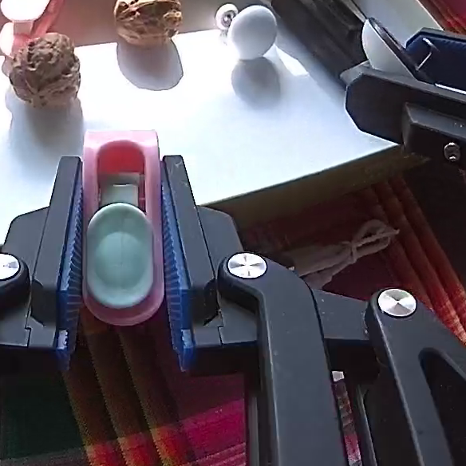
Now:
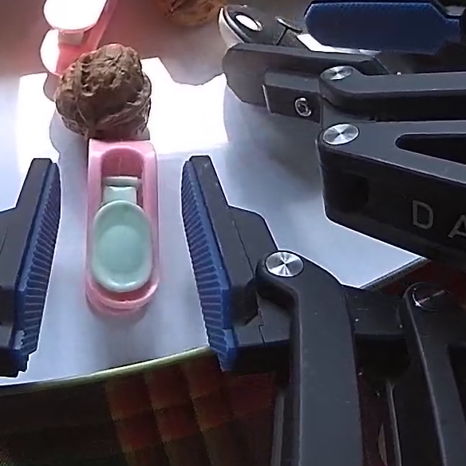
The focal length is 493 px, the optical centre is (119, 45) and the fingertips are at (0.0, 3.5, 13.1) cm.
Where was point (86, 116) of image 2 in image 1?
[31, 85]
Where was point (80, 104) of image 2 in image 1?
[27, 77]
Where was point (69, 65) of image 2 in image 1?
[18, 48]
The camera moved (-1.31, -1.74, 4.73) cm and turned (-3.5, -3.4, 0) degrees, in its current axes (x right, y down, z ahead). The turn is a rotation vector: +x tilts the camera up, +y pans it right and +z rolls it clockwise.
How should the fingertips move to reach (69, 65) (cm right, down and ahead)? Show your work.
Match in image 1: (18, 48)
Lens distortion: small
Corrected for the turn = (18, 48) rotated by (3.5, 3.4, 0) degrees = (48, 18)
Shift in y = 18 - 65 = -47 px
Pixels from centre = 18 - 45 = -27 px
Depth = (focal length * move down - pixels from centre * move ahead) / shift = (493 * (-1.74) - (-27) * 4.73) / (-47) = (-857.82 - (-127.71)) / (-47) = -730.11 / (-47) = 15.5 cm
Right of the camera = (x - centre x) * depth / focal length = (69 - 119) * 15.5 / 493 = -1.6 cm
Down from the camera = (y - centre y) * depth / focal length = (65 - 45) * 15.5 / 493 = 0.6 cm
Offset = (right, down, depth) - fingertips = (-1.6, 0.6, 15.5) - (0.0, 3.5, 13.1) = (-1.6, -2.9, 2.4) cm
Between the fingers? no
